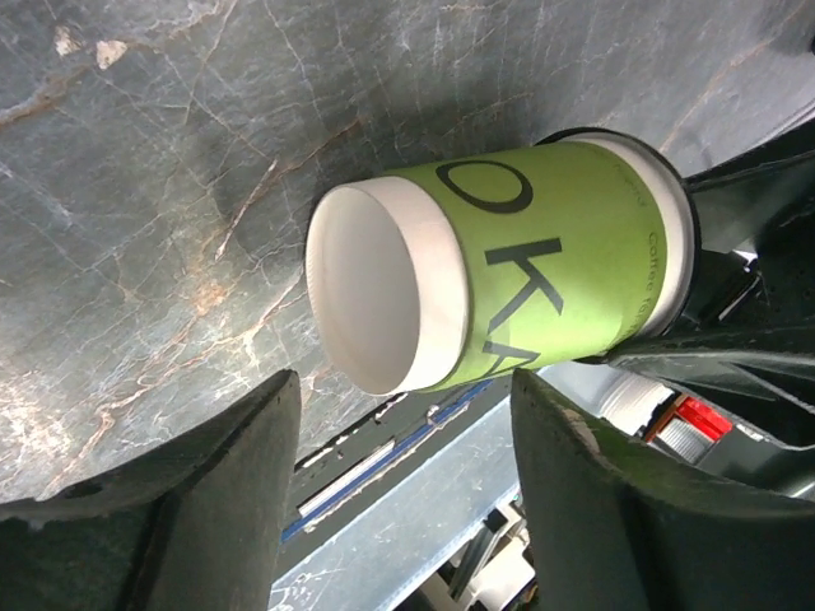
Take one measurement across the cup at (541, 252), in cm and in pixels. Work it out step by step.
Physical span ≈ 12.7 cm
Endpoints: (310, 304), (694, 218)
Apparent span = sqrt((694 - 310)^2 + (304 - 218)^2) = 394 px
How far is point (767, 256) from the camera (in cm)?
23.0
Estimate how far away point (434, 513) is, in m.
0.537
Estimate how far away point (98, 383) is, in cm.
15.5
